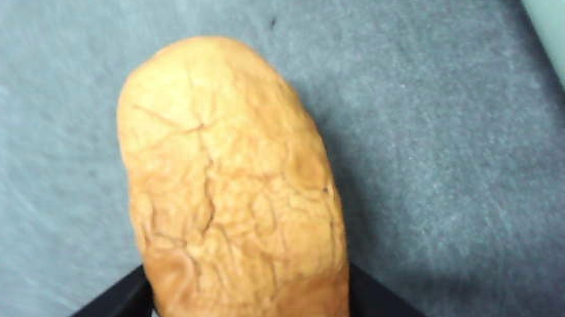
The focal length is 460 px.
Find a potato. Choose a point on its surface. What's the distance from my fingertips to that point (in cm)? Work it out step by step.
Where the fingertips would meet: at (248, 277), depth ≈ 12.3 cm
Potato: at (231, 220), depth ≈ 10.3 cm
Forward = object depth − fingertip depth = 10.3 − 12.3 = -2.0 cm
Right of the fingertips ≈ -0.4 cm
Down from the fingertips ≈ -1.8 cm
Total distance = √(forward² + right² + down²) = √((-2.0)² + (-0.4)² + (-1.8)²) = 2.7 cm
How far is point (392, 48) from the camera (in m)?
0.157
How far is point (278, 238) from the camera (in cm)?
10.1
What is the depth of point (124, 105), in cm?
11.6
